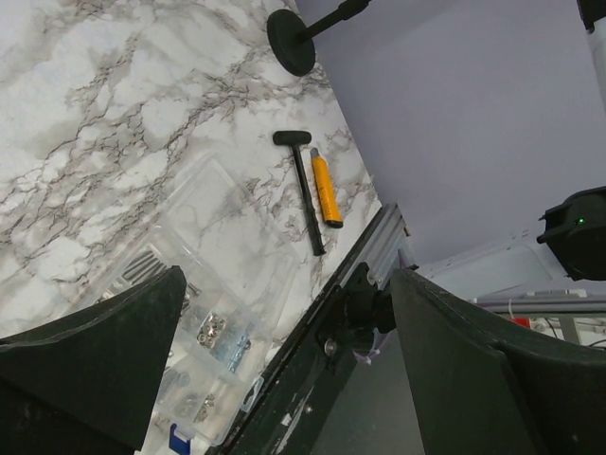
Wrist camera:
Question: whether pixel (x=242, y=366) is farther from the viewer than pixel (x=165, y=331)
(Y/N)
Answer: Y

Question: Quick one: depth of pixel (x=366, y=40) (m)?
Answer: 0.682 m

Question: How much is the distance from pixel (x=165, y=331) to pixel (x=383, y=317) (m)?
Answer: 0.488 m

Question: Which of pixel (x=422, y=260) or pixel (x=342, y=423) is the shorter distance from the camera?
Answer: pixel (x=342, y=423)

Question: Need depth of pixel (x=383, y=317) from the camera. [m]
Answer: 0.575 m

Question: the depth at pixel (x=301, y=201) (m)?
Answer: 0.601 m

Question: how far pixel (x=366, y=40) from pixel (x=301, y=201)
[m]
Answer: 0.338 m

